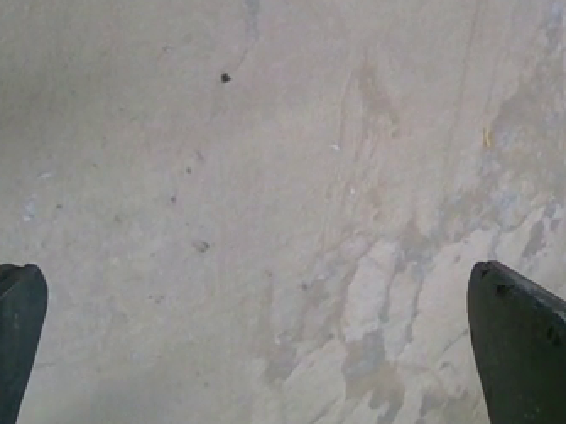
The surface at column 470, row 102 — depth?
32.3 cm
How far away does the surface at column 465, row 382 sit from the point where this was shot?
35.2 cm
How much extra distance from the camera does the surface at column 166, row 217 have compared with the surface at column 16, row 276?
9.7 cm
